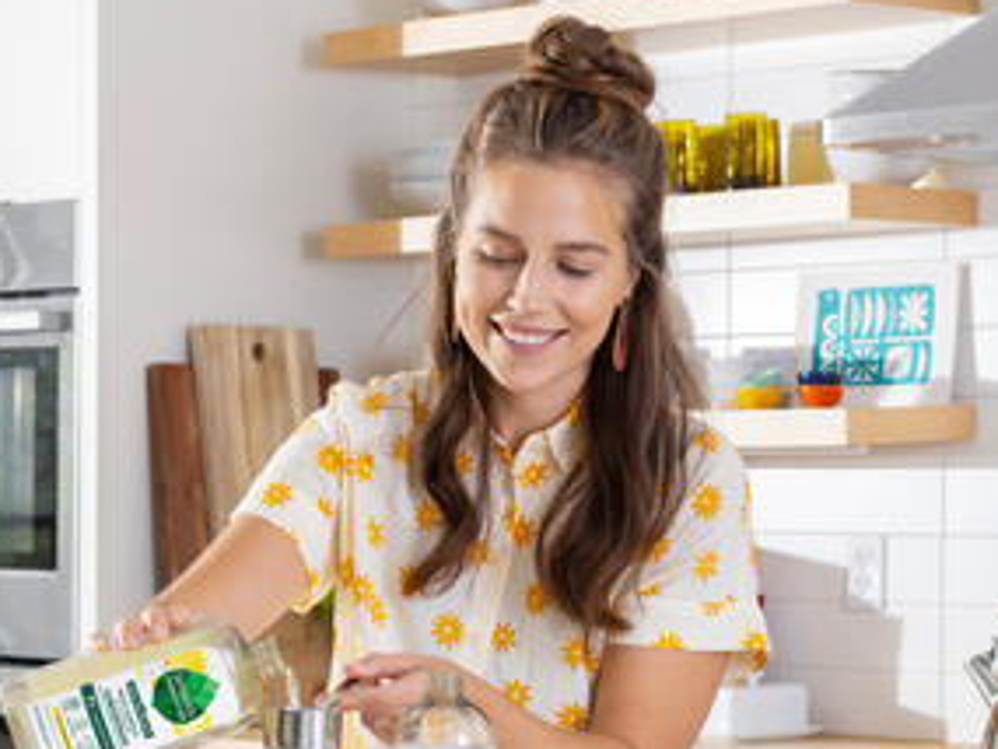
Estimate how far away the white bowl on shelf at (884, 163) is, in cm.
386.5
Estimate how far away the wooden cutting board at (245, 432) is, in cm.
444.1
